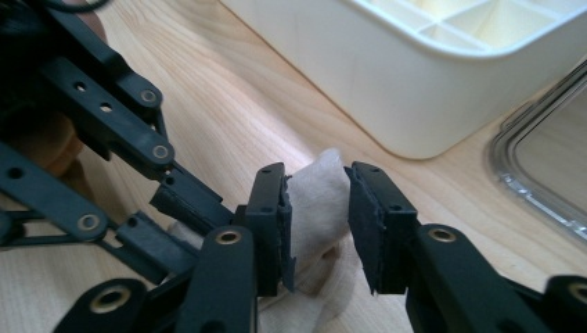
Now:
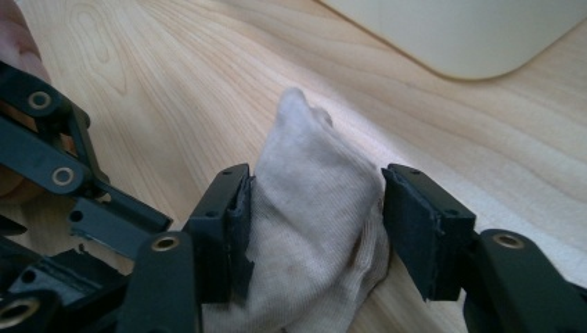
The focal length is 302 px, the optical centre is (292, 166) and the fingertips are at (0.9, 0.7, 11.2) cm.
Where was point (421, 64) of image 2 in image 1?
[374, 139]
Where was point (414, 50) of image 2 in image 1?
[371, 129]
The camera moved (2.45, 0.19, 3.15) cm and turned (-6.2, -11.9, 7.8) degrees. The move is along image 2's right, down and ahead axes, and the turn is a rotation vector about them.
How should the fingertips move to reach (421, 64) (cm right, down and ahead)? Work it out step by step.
Same point in image 1: (374, 139)
Lens distortion: small
Corrected for the turn = (374, 139) rotated by (6.2, 11.9, -7.8) degrees = (441, 85)
Disparity in y = 85 − 64 = 21 px
Pixels from centre = 85 − 166 = -81 px
Depth = (focal length × move down − pixels from centre × move ahead) / disparity = (302 × 0.19 − (-81) × 3.15) / 21 = (57.38 − (-255.15)) / 21 = 312.53 / 21 = 14.9 cm
Right of the camera = (x − centre x) × depth / focal length = (421 − 292) × 14.9 / 302 = 6.4 cm
Down from the camera = (y − centre y) × depth / focal length = (64 − 166) × 14.9 / 302 = -5.0 cm
Offset = (right, down, depth) − fingertips = (6.4, -5.0, 14.9) − (0.9, 0.7, 11.2) = (5.5, -5.7, 3.7) cm
If I closed now, would that point be between the fingertips? no
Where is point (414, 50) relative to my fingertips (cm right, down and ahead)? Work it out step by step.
Same point in image 1: (371, 129)
Lens distortion: small
Corrected for the turn = (371, 129) rotated by (6.2, 11.9, -7.8) degrees = (437, 75)
Disparity in y = 75 − 50 = 25 px
Pixels from centre = 75 − 166 = -91 px
Depth = (focal length × move down − pixels from centre × move ahead) / disparity = (302 × 0.19 − (-91) × 3.15) / 25 = (57.38 − (-286.65)) / 25 = 344.03 / 25 = 13.8 cm
Right of the camera = (x − centre x) × depth / focal length = (414 − 292) × 13.8 / 302 = 5.6 cm
Down from the camera = (y − centre y) × depth / focal length = (50 − 166) × 13.8 / 302 = -5.3 cm
Offset = (right, down, depth) − fingertips = (5.6, -5.3, 13.8) − (0.9, 0.7, 11.2) = (4.7, -6.0, 2.6) cm
If I closed now, would that point be between the fingertips? no
